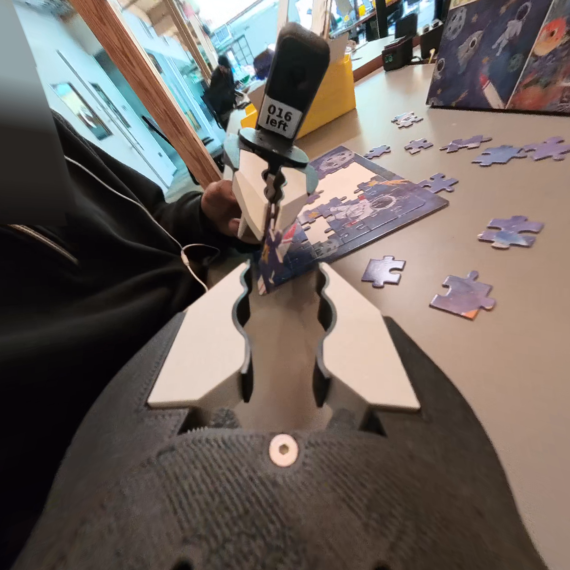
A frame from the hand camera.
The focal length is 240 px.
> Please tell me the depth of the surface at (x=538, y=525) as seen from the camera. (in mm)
Roughly 97 mm.
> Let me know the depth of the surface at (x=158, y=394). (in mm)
The depth is 64 mm.
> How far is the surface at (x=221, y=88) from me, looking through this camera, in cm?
Maybe 290.5 cm.
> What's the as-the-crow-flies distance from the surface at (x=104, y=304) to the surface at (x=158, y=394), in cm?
They're about 22.4 cm apart.
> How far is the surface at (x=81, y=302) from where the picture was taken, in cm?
That's 22.6 cm.
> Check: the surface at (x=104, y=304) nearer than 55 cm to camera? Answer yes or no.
yes
